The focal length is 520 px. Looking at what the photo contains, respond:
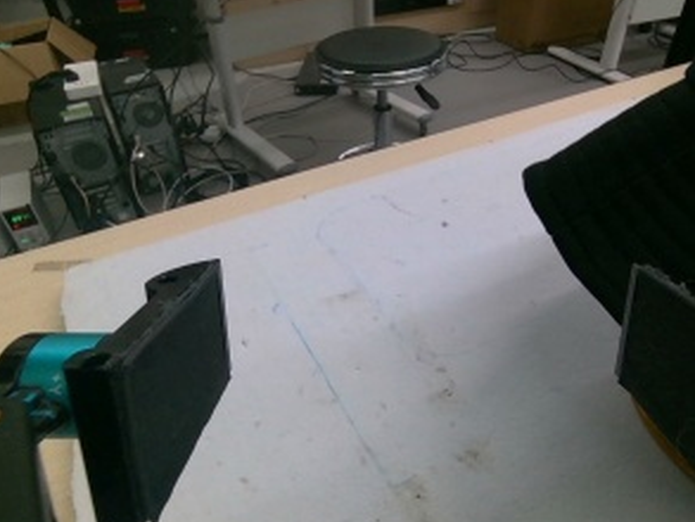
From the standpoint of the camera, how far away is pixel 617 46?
7.090ft

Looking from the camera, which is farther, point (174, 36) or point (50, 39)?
point (174, 36)

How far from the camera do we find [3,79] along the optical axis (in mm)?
2108

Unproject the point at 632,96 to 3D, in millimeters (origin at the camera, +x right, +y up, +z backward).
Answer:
(328, 190, -576)

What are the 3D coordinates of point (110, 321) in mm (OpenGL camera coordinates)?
(-158, -41, -351)

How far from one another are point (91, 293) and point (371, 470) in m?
0.243

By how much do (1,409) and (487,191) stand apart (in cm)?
41.4

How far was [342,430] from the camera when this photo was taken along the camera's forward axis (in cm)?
27.2

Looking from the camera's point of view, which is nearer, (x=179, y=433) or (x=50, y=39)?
(x=179, y=433)

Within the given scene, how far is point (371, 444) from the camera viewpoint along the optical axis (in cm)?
26.4

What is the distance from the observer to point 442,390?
28.7 cm

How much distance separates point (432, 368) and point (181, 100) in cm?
222.5

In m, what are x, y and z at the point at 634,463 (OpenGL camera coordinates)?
(0.141, -0.100, -0.244)

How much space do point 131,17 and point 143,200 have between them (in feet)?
4.449

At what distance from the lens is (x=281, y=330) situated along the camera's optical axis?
0.332 meters

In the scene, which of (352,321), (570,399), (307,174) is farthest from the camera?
(307,174)

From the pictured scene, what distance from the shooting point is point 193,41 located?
2.565 m

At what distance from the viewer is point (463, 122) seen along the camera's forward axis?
2.020 meters

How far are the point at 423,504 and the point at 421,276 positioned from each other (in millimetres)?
162

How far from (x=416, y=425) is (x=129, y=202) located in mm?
1393

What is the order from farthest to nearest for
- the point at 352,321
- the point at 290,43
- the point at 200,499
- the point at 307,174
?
the point at 290,43 → the point at 307,174 → the point at 352,321 → the point at 200,499

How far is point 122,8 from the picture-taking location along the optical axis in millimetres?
2428

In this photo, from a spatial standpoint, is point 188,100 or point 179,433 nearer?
point 179,433
